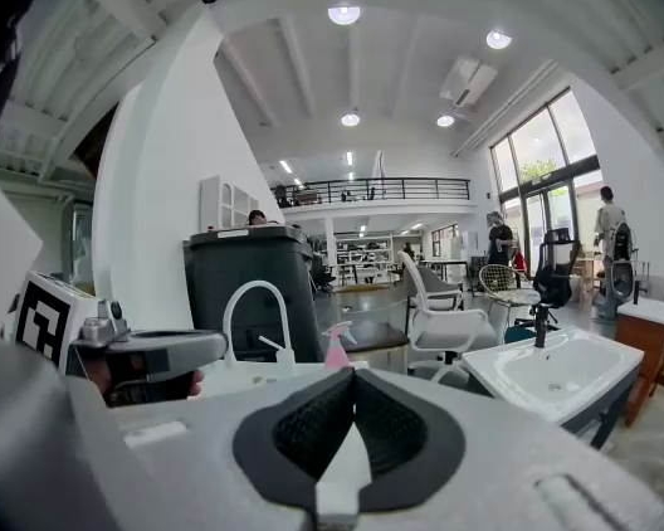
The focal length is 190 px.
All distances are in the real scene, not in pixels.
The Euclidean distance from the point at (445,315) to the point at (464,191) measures 6.64 meters.
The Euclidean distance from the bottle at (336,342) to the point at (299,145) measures 6.55 meters.
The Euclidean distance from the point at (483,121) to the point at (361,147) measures 3.75 meters.
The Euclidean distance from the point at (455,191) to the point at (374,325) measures 6.42 meters.
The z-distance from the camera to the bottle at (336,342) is 0.54 meters.
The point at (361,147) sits 5.49 meters from the camera.
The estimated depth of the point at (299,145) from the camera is 5.56 meters.
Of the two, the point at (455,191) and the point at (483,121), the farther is the point at (455,191).
